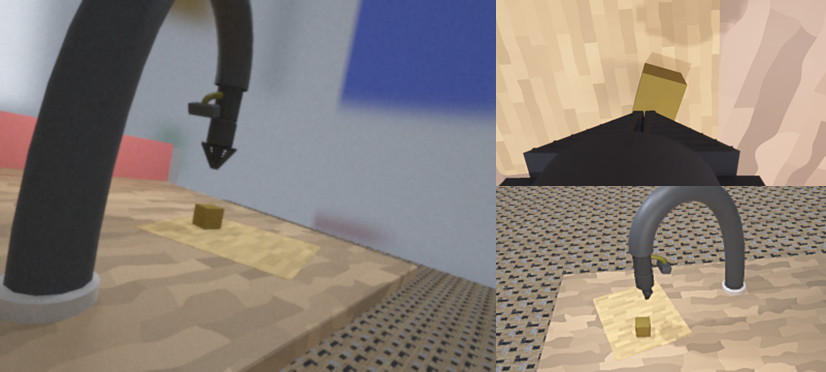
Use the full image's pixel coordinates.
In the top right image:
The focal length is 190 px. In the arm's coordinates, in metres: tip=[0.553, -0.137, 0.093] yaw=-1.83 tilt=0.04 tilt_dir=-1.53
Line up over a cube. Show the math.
Cube: at (660, 91)
Going straight down, the gripper lands at: (648, 77)
Offset right in the picture ≈ 0.012 m
Offset up in the picture ≈ -0.015 m
Picture right, in the arm's axes = (cos(yaw), sin(yaw)) = (cos(-1.83), sin(-1.83)) = (-0.256, -0.967)
Picture up, in the arm's axes = (-sin(yaw), cos(yaw)) = (0.967, -0.256)
Move = offset right * picture right + offset up * picture up = 0.012 * (-0.256, -0.967) + (-0.015) * (0.967, -0.256) = (-0.018, -0.008) m
New position = tip + move = (0.553, -0.137) + (-0.018, -0.008) = (0.535, -0.145) m
Length of the move = sqrt((-0.018)^2 + (-0.008)^2) = 0.01970 m
Already lined up (within 0.02 m)? 0.01970 < 0.02, so yes
